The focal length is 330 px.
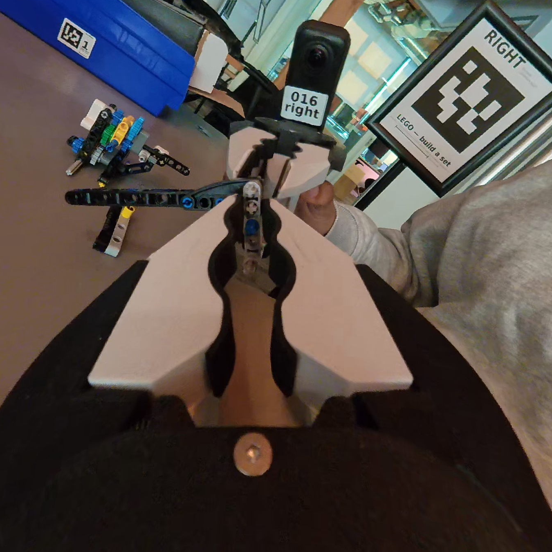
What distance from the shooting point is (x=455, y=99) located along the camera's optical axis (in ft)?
2.200

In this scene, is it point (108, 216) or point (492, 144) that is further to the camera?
point (492, 144)

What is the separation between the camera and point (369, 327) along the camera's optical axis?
79mm

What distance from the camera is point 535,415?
0.693 ft

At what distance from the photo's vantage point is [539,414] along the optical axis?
210 mm

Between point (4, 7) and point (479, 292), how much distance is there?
60.4cm

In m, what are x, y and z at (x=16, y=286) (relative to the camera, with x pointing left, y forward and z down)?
(0.133, 0.163, 0.005)

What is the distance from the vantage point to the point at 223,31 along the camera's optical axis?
1.384m

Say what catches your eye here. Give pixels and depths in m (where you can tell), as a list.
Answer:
- grey lego beam [251, 221]
- long black lego beam [129, 198]: 0.161 m
- partly built lego model [117, 138]: 0.248 m

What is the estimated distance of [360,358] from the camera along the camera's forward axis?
0.073m

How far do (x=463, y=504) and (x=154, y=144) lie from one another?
0.431m

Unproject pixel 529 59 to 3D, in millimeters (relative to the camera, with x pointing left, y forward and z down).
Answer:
(-493, 617, -426)

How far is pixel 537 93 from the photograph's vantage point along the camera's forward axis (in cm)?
63.8

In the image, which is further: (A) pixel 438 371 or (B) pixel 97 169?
(B) pixel 97 169

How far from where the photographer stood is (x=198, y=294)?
8.4 cm

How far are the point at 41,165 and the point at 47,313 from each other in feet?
0.437

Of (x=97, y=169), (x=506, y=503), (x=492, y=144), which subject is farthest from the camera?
(x=492, y=144)

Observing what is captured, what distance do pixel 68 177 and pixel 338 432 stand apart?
272 mm
